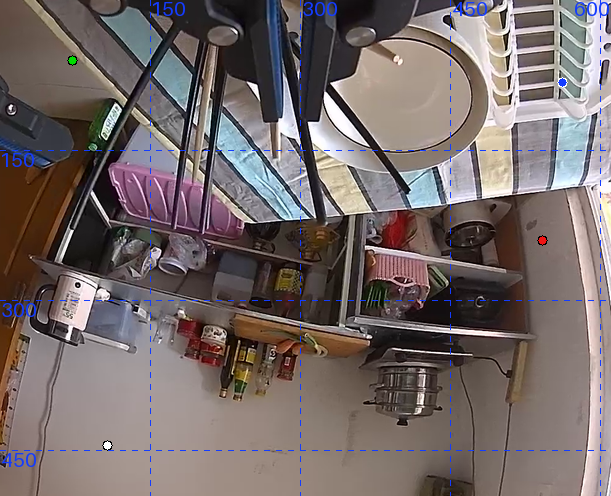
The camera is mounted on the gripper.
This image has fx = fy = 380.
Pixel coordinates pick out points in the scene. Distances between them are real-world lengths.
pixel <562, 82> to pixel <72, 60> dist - 159 cm.
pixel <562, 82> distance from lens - 28 cm.
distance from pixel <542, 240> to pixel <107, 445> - 198 cm.
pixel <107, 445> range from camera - 130 cm.
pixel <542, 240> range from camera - 131 cm.
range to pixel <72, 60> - 117 cm.
